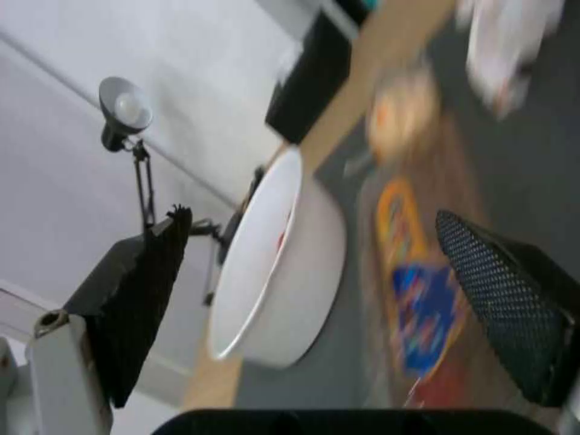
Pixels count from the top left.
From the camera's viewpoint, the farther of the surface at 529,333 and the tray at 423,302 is the tray at 423,302.
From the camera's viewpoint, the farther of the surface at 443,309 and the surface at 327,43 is the surface at 327,43.
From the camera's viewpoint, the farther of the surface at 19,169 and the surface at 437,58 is the surface at 19,169.
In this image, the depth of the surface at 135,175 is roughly 1025 mm.
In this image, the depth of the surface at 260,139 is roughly 920 mm.
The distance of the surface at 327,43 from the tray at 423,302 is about 498 mm.
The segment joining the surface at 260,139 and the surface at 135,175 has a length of 469 mm.
